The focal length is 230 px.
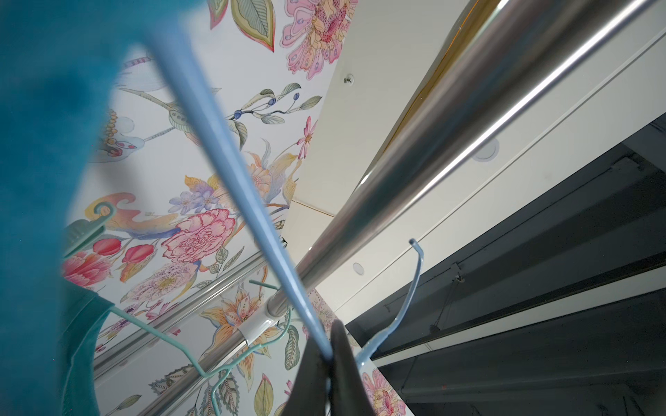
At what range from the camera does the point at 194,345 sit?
0.60m

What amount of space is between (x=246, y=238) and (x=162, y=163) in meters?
0.36

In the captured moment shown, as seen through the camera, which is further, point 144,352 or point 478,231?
point 478,231

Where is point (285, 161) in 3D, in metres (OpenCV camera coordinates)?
(-0.097, -0.086, 0.519)

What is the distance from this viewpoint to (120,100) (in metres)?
0.22

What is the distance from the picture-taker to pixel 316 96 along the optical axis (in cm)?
43.8

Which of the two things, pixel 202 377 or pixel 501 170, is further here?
pixel 501 170

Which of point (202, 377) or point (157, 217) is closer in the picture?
point (202, 377)

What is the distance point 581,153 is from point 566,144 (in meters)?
0.07

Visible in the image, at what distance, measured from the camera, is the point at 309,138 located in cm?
52.5

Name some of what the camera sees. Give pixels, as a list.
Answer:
- hanger [223, 151]

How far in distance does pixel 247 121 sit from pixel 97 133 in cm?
17.5

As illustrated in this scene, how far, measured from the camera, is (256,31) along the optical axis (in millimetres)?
276

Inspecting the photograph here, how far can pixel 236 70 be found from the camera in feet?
0.96

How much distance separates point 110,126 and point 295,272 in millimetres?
281

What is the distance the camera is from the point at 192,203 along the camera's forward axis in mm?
400

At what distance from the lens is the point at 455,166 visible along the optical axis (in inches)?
2.96

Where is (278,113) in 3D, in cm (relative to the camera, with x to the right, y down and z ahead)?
(-8.8, -14.2, 39.8)
